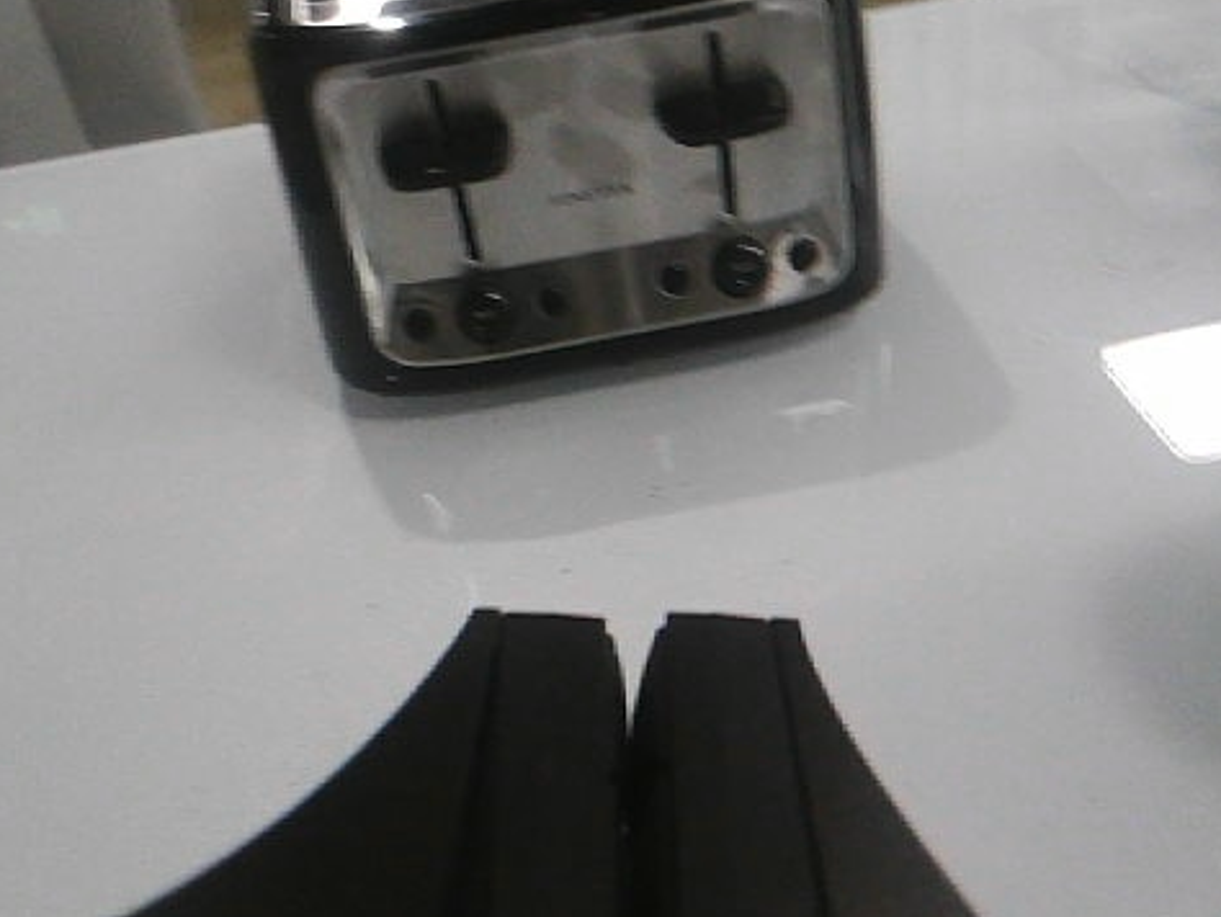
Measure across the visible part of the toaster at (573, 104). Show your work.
Real span ≈ 24.3 cm
Endpoints: (280, 161), (862, 50)
Span in the image = sqrt((862 - 280)^2 + (161 - 50)^2) = 592 px
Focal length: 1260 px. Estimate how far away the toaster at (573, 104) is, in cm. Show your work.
Depth = focal length * real span / span in the image = 1260 * 24.3 / 592 = 51.7 cm
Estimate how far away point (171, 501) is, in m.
0.557
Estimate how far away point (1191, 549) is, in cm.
45.9
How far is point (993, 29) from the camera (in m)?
0.881
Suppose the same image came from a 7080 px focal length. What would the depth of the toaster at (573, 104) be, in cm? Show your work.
Depth = focal length * real span / span in the image = 7080 * 24.3 / 592 = 290.6 cm
